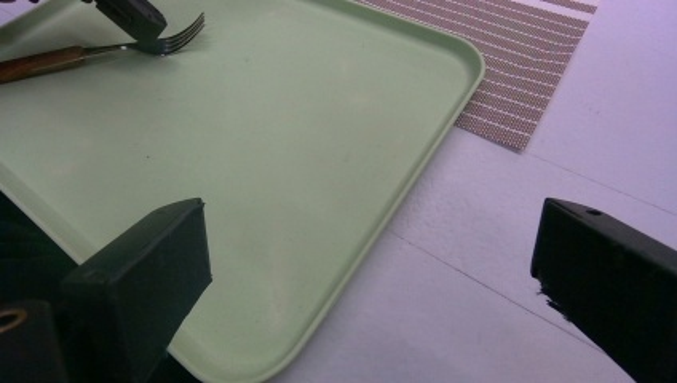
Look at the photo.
600 millimeters — is the wooden-handled fork at (104, 50) closer than that to the camera? (Y/N)
Y
Depth to the tray at (278, 160), please. Measure in mm. Leave out the unit.
224
Has point (364, 93) got more than 100 millimeters of space between it and the camera? (Y/N)
Y
Estimate the real-world distance between the tray at (278, 160) and the wooden-handled fork at (104, 50). Measure in mm. Leave out the unit.
201
Could you estimate how far point (40, 142) is from the camera? Measure in mm. Leave out the unit.
247
How far is point (532, 34) from me, looking through this camera? Measure in mm. Leave out the unit.
269
